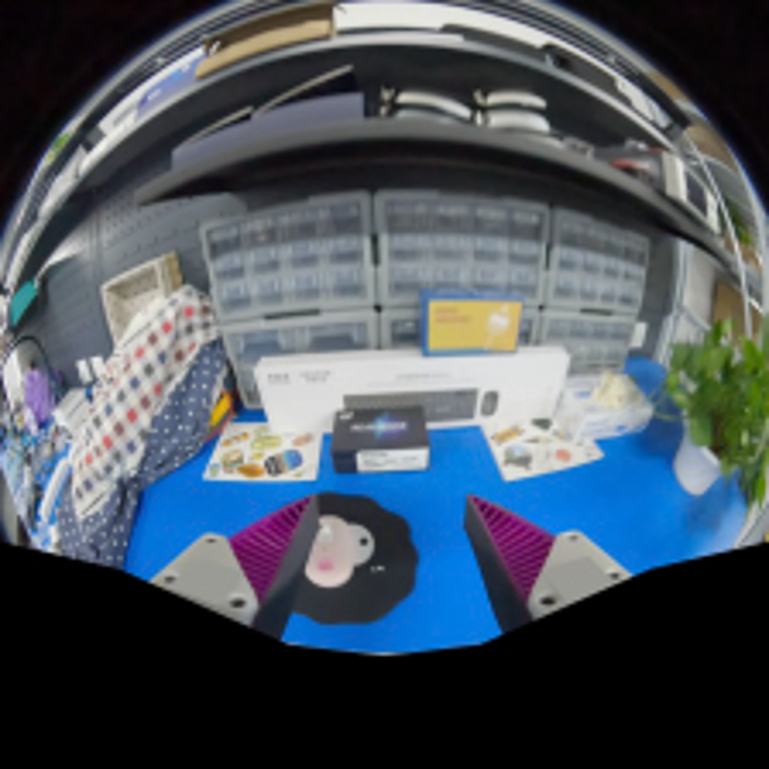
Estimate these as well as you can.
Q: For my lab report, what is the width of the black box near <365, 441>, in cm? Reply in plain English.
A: roughly 10.0 cm
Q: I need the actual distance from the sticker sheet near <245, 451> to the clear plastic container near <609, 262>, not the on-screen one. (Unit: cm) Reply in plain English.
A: roughly 77.7 cm
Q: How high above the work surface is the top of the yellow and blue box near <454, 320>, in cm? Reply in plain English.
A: Its top is 23.7 cm up.
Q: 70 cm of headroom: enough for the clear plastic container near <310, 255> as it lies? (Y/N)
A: Y.
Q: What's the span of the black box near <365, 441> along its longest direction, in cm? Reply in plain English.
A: Best guess, 14.3 cm.
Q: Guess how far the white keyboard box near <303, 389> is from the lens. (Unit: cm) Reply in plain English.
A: Depth: 47.7 cm.
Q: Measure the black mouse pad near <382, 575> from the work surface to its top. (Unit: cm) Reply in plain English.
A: Its top is 3.4 cm up.
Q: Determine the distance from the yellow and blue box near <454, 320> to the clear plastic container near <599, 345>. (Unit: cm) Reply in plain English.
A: Straight line: 36.9 cm.
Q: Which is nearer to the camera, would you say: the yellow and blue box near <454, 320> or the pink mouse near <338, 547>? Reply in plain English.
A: The pink mouse is closer.
